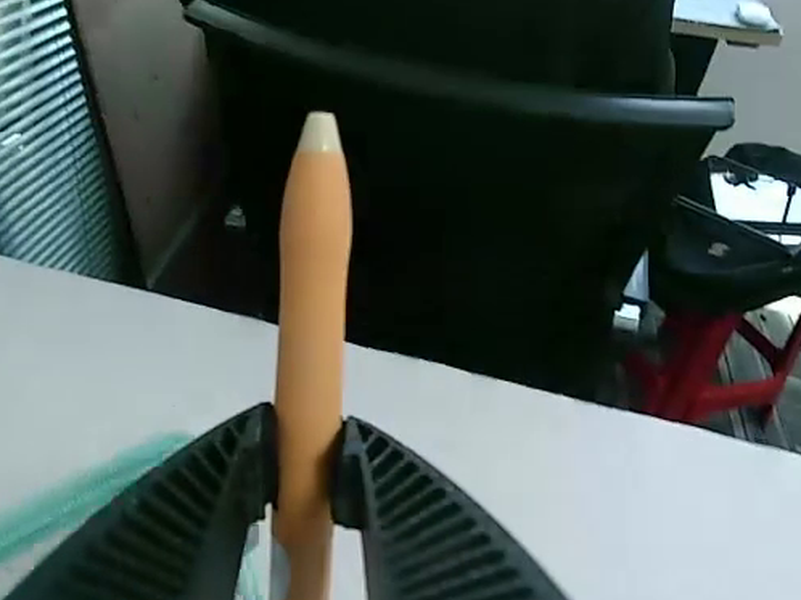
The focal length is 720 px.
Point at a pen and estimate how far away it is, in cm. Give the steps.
Position in the image: (312, 279)
Edge pixels: (273, 404), (341, 407)
Size in pixels = √((341 − 273)² + (407 − 404)²) = 68 px
Actual size ≈ 1.3 cm
Distance = focal length × actual size / size in pixels = 720 × 1.3 / 68 = 13.8 cm
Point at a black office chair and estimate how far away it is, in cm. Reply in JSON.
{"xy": [478, 166], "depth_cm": 73.2}
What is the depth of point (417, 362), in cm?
59.6
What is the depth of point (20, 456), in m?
0.494
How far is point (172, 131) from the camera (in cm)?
165.6
